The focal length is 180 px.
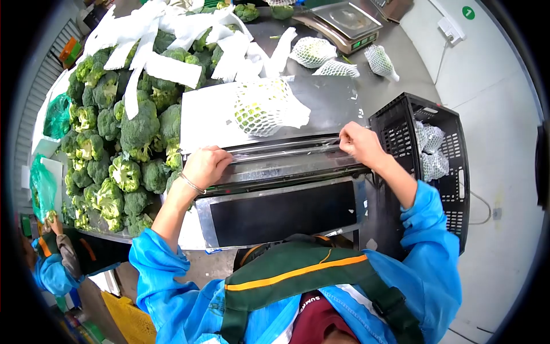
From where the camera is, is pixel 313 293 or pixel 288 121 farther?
pixel 288 121

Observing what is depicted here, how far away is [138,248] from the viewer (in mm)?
192

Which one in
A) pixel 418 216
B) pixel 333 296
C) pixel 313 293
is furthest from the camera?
pixel 418 216

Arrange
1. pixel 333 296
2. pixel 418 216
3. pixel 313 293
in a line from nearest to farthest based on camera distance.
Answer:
pixel 333 296 → pixel 313 293 → pixel 418 216

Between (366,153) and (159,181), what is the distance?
0.59m

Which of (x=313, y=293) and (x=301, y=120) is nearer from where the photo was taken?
(x=313, y=293)

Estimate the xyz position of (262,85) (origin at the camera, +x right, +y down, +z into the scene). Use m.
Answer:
(-0.039, -0.166, 0.333)

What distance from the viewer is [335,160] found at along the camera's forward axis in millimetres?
463

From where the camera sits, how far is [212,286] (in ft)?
0.78

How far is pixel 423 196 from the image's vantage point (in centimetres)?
25.2

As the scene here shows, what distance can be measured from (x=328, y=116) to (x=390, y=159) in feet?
0.62

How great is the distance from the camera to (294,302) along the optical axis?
16.9cm

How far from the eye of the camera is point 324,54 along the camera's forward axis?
55.4 centimetres

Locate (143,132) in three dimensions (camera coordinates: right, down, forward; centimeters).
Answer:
(-35.3, -8.7, 34.5)

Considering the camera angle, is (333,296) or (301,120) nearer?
(333,296)

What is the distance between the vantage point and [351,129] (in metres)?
0.35

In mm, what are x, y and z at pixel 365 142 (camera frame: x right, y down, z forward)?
(168, -49, 322)

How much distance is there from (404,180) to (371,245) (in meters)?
0.39

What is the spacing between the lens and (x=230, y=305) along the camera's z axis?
17.2 centimetres

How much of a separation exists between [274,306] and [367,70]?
92.1 cm

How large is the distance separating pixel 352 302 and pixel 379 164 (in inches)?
10.26

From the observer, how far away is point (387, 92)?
0.72m

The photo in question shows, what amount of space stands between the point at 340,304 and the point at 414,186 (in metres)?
0.27
